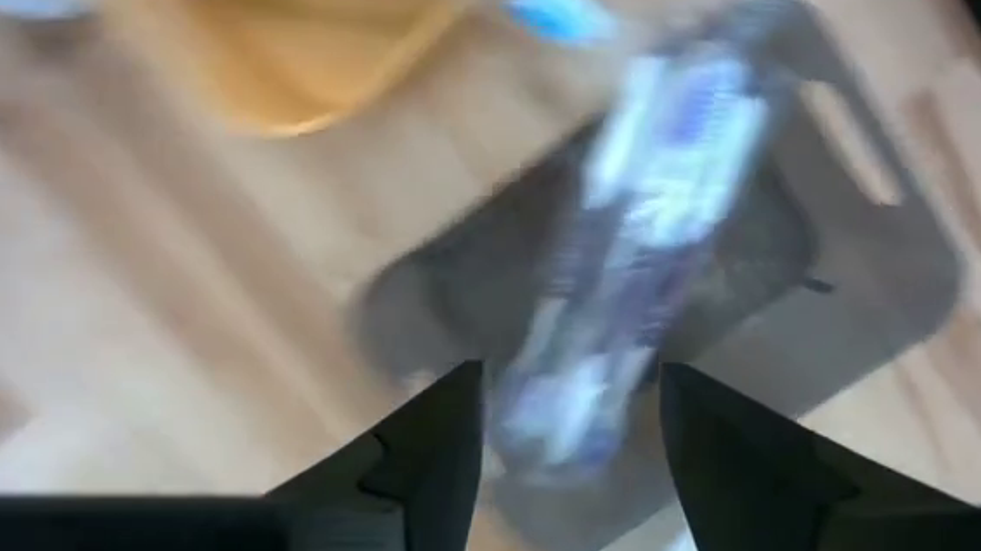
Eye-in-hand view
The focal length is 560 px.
Measured sideways from the fingers, the position of the toothbrushes at (633, 278) is three centimetres to the right.
The toothbrushes at (633, 278) lies ahead of the gripper tips, along the gripper axis, by ten centimetres.
